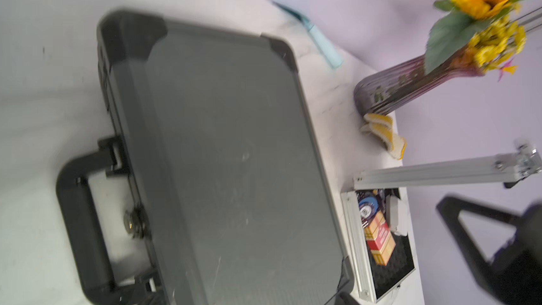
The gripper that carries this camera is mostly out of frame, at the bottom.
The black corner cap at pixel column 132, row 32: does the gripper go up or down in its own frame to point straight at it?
In the end effector's frame, the vertical direction toward the black corner cap at pixel column 132, row 32 is up.
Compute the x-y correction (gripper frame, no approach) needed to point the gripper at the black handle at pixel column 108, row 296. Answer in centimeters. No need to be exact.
Aligning the claw with the black handle at pixel column 108, row 296 in the gripper's own frame takes 13 cm left and 9 cm down.
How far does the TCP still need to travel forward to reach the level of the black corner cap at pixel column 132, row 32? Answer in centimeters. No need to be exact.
The black corner cap at pixel column 132, row 32: 13 cm.
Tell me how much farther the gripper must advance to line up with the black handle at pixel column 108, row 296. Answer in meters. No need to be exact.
Around 0.07 m to go.
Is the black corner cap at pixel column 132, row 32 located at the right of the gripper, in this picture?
No.
